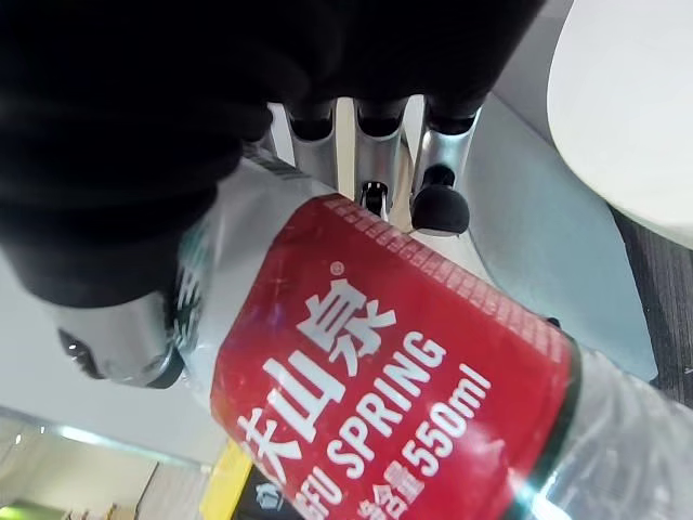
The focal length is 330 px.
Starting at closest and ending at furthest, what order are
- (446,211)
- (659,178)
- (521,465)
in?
(521,465)
(446,211)
(659,178)

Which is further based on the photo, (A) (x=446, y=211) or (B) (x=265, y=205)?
(A) (x=446, y=211)

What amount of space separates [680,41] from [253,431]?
31.7 centimetres

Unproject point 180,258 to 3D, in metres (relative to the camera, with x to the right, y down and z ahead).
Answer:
(-0.034, -0.003, 0.071)

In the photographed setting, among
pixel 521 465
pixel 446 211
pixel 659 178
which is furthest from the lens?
pixel 659 178

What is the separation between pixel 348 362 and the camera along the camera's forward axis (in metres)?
0.065

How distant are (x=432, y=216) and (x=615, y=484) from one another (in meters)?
0.081

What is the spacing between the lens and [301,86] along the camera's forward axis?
0.189ft

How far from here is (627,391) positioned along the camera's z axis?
62 millimetres

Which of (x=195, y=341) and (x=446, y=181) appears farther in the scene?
(x=446, y=181)

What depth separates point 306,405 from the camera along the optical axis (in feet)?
0.213

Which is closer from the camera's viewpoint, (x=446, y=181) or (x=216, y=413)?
(x=216, y=413)

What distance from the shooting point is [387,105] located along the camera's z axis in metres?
0.106

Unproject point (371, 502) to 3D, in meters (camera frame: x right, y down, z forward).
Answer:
(0.006, 0.043, 0.061)

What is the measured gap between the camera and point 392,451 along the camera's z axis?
0.201 feet

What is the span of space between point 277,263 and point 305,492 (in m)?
0.047

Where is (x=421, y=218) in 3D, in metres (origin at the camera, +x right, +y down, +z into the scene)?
(0.029, -0.019, 0.112)

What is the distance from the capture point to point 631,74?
223mm

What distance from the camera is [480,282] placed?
7.6 cm

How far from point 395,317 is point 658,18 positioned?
1.051 feet

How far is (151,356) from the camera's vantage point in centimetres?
7.8

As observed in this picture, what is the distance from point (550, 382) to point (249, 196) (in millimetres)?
72
